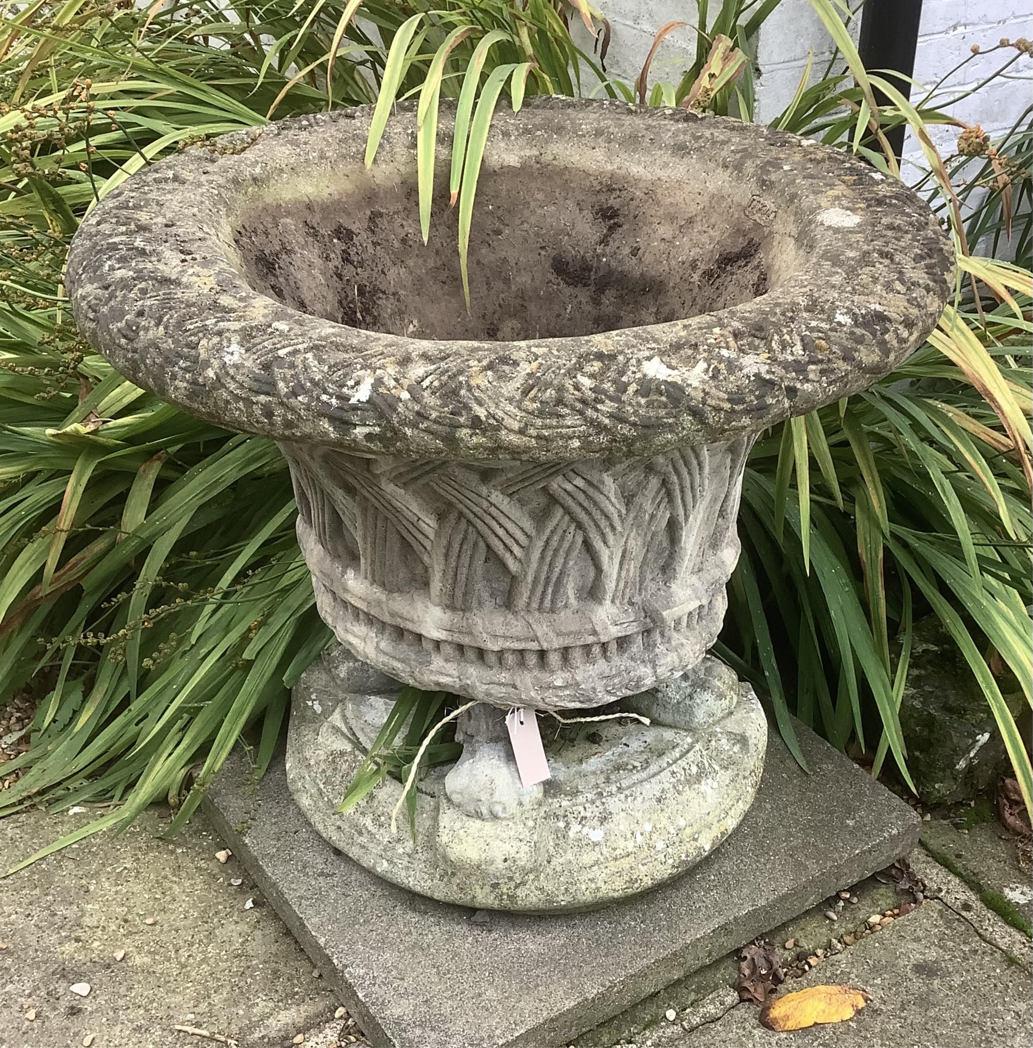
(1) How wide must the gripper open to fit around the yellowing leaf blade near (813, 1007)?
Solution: about 0.03 m
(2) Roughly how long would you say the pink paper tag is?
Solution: about 0.06 m
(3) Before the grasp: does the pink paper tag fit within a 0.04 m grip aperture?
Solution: yep
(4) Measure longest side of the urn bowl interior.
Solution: about 0.47 m
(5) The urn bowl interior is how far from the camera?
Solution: about 1.35 m
